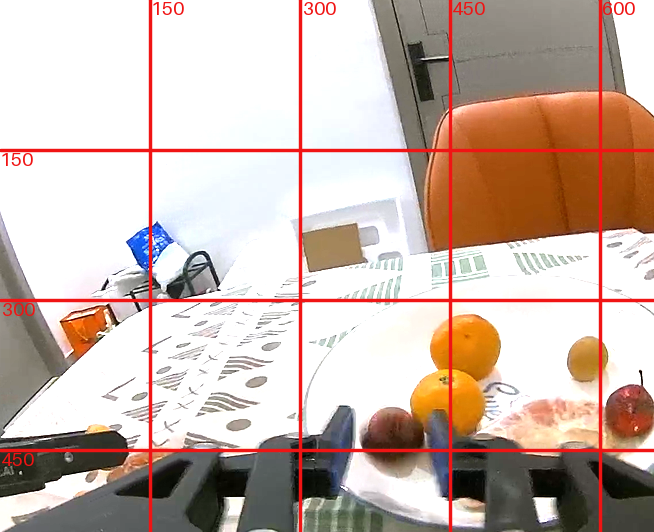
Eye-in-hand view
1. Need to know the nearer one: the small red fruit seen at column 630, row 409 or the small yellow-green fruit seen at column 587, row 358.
small red fruit
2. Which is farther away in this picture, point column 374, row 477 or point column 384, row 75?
point column 384, row 75
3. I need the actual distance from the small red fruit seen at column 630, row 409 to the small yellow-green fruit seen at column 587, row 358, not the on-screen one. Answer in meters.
0.06
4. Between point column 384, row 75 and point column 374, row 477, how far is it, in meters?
1.56
